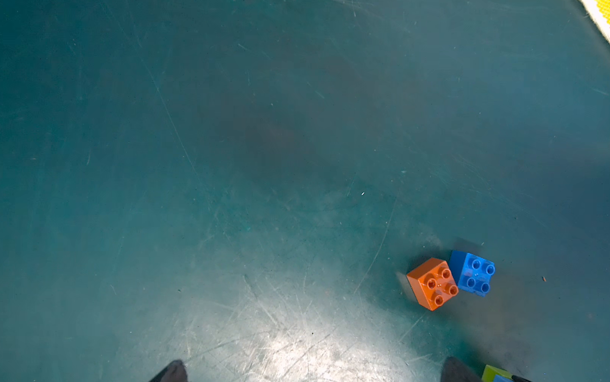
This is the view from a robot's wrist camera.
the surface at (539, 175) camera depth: 0.255 m
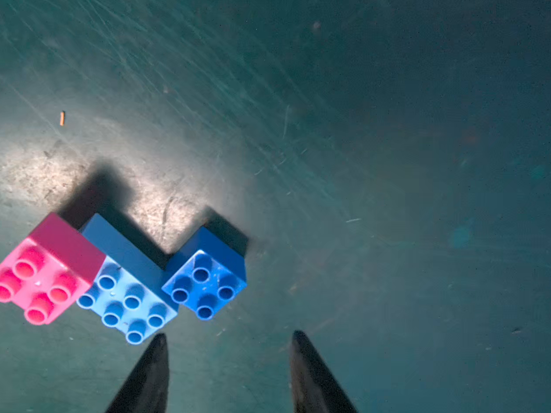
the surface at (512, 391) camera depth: 0.255 m
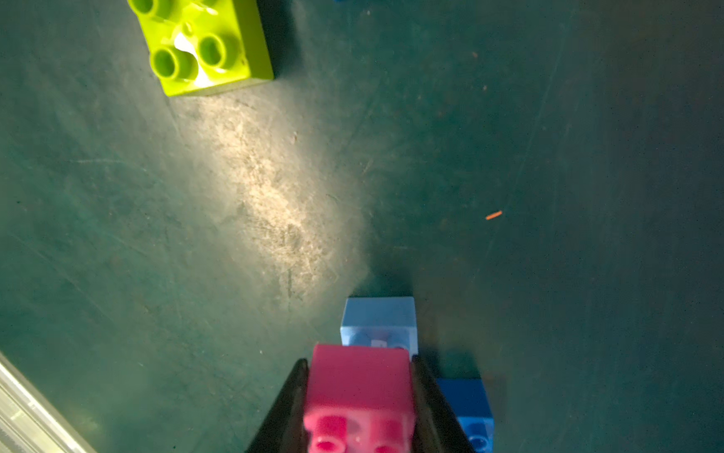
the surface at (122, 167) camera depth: 0.122 m
